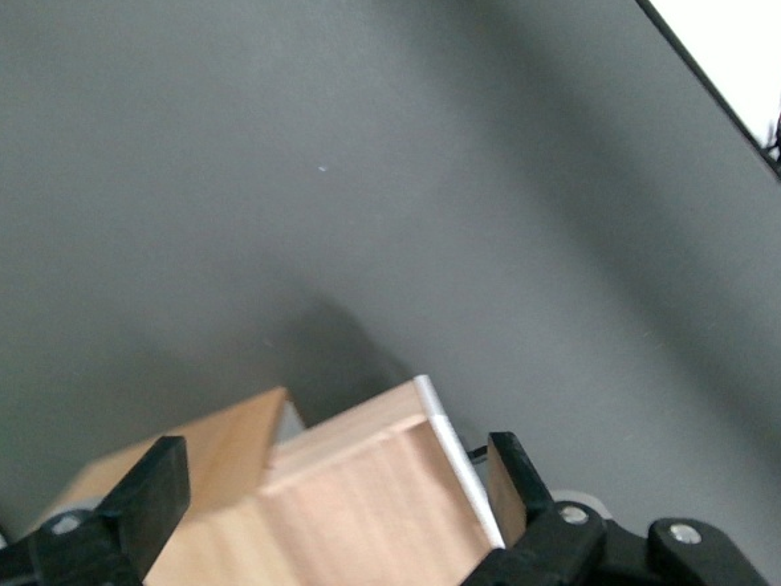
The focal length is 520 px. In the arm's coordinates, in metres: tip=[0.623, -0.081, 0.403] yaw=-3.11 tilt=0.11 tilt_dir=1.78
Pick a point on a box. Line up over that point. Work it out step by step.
Box: pixel (198, 462)
Spot straight below the gripper: (355, 258)
Offset right in the picture ≈ -0.159 m
Offset up in the picture ≈ -0.182 m
Picture right, in the arm's axes = (cos(yaw), sin(yaw)) = (cos(-3.11), sin(-3.11)) = (-1.000, -0.032)
Picture up, in the arm's axes = (-sin(yaw), cos(yaw)) = (0.032, -1.000)
Move = offset right * picture right + offset up * picture up = -0.159 * (-1.000, -0.032) + (-0.182) * (0.032, -1.000) = (0.153, 0.187) m
New position = tip + move = (0.623, -0.081) + (0.153, 0.187) = (0.776, 0.106) m
Length of the move = sqrt(0.153^2 + 0.187^2) = 0.242 m
Lined up already (within 0.02 m)? 0.242 >= 0.02, so no
